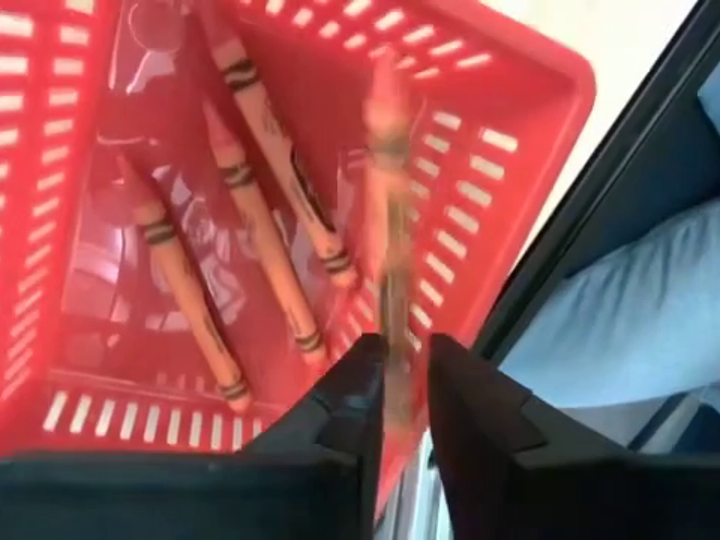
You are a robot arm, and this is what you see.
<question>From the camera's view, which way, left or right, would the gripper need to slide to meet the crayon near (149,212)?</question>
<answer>left</answer>
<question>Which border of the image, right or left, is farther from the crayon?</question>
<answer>right</answer>
